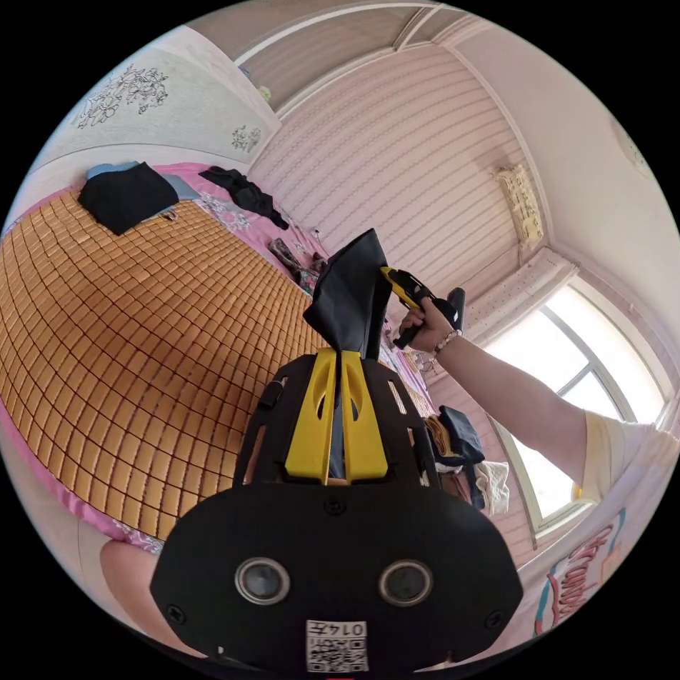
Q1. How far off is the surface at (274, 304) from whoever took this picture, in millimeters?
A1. Looks like 765 mm.

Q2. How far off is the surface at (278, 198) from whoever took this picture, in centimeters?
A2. Somewhere near 185.2 cm.

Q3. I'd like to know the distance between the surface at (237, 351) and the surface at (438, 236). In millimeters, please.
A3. roughly 2648 mm

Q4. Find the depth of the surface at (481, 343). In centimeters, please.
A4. I'd say 225.6 cm.

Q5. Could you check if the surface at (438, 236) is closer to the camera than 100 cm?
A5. no

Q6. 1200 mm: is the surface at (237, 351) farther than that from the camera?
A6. no

